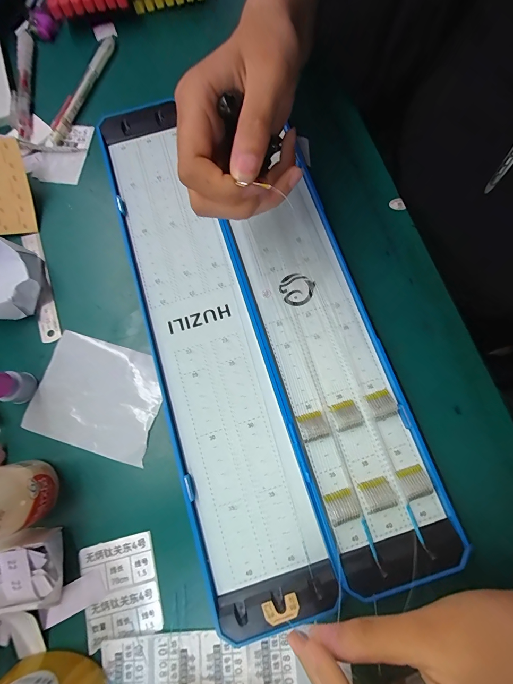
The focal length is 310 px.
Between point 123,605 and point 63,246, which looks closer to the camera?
point 123,605

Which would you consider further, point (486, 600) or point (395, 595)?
point (395, 595)

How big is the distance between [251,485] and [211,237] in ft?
0.682

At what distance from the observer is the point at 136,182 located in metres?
0.294

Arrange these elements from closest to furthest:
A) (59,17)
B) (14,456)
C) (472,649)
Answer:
(472,649) < (14,456) < (59,17)

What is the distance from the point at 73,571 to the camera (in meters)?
0.219

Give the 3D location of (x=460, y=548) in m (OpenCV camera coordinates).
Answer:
(0.137, 0.138, 0.208)

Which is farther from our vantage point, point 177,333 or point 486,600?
point 177,333

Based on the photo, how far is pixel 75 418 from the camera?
24.4 cm

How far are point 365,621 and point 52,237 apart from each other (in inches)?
14.84

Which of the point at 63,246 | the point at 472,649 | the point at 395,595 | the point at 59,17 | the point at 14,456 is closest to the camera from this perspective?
the point at 472,649

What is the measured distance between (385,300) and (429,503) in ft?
0.517

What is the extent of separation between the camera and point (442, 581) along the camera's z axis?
0.202 m

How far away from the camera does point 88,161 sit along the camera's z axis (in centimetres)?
31.0

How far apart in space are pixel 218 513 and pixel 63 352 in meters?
0.178

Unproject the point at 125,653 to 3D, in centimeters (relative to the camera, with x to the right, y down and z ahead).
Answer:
(-8.8, 20.9, 20.7)

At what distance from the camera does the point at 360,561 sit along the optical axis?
21.1 centimetres

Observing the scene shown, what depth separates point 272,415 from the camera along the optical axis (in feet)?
0.786

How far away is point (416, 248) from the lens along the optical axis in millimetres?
279

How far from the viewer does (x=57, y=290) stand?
0.292 metres

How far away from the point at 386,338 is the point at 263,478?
0.486ft

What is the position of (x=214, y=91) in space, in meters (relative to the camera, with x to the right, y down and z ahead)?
(-0.023, -0.140, 0.173)

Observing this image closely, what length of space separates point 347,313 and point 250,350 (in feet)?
0.283
